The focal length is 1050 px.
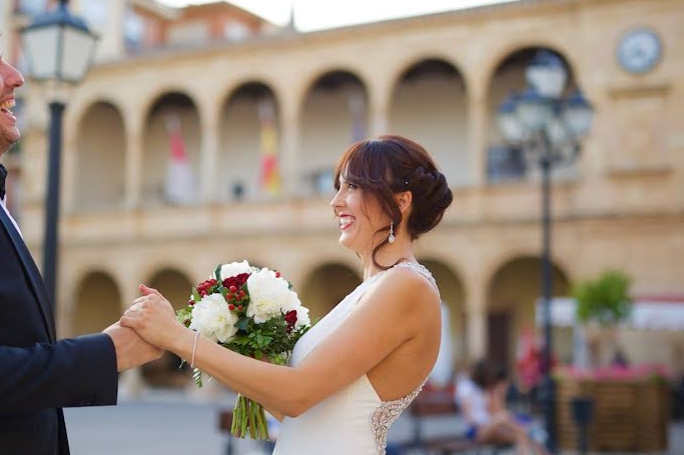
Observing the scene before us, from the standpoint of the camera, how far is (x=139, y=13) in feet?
165

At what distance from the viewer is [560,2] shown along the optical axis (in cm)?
2810

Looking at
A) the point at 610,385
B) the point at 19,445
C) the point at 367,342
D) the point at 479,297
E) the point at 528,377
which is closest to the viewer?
the point at 19,445

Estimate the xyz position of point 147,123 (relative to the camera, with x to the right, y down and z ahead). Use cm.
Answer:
(-698, -374, 3743)

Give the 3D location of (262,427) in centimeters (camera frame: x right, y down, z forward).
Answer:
(-26, 65, 342)

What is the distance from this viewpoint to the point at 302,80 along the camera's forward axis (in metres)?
31.9

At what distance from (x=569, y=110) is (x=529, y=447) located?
569 centimetres

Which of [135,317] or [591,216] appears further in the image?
[591,216]

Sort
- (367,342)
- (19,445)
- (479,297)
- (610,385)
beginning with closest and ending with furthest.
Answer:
(19,445)
(367,342)
(610,385)
(479,297)

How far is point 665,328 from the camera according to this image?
83.5 ft

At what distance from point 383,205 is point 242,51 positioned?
30.3 m

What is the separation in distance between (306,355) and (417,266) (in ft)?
1.53

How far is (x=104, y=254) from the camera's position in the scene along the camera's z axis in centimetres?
3462

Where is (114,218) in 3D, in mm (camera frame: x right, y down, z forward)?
(-7533, -298, 34541)

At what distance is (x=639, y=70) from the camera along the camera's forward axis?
89.8 ft

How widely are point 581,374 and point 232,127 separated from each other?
70.7ft

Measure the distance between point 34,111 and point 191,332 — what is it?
116 feet

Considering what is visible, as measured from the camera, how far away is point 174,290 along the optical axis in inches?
1477

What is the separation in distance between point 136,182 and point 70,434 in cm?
1628

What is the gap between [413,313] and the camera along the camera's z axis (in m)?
3.20

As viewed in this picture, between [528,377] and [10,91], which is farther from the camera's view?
[528,377]

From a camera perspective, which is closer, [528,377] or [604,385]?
[604,385]

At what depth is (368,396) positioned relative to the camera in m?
3.28
